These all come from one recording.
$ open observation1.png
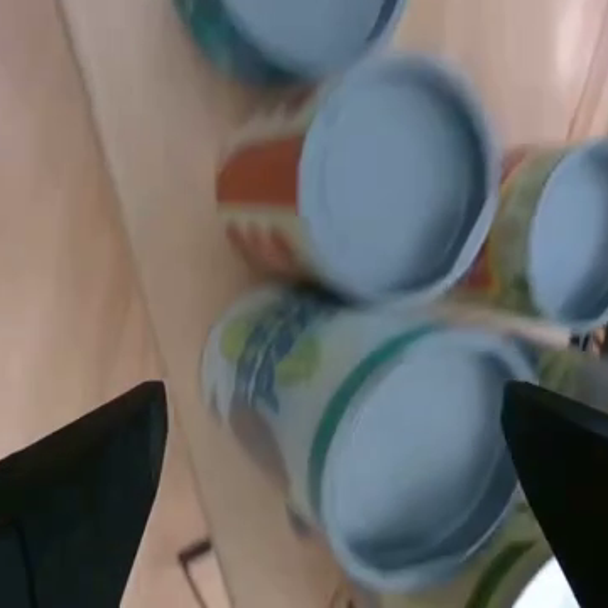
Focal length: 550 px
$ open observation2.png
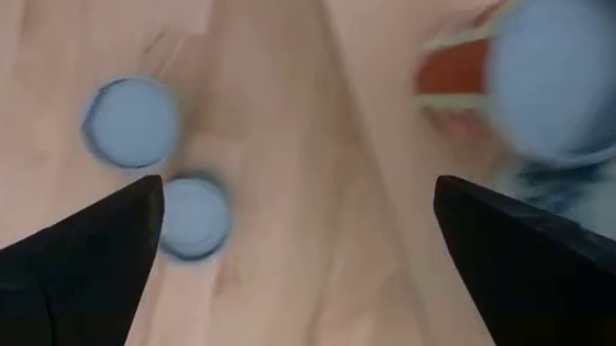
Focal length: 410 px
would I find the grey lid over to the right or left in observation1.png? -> right
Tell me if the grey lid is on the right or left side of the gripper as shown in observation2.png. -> left
